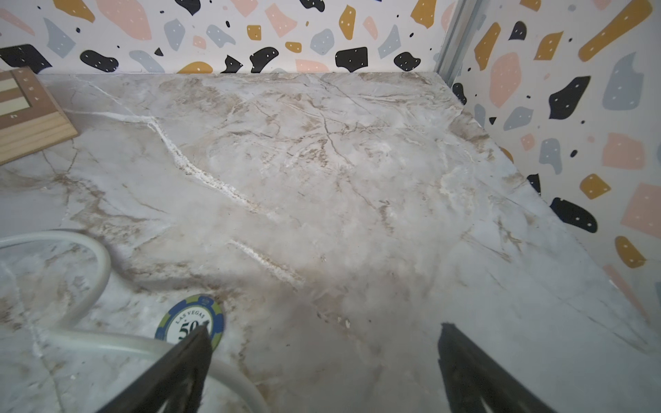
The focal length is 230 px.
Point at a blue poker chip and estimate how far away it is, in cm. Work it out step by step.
Pixel: (196, 310)
Endpoints: (164, 315), (223, 324)
Span in pixels = sqrt((223 - 164)**2 + (324 - 315)**2) = 60 px
Physical span ~ 3.9 cm
Distance = focal length * physical span / span in pixels = 230 * 3.9 / 60 = 14.9 cm
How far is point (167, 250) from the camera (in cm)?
17.8
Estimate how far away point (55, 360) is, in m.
0.13
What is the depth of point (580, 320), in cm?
16.1
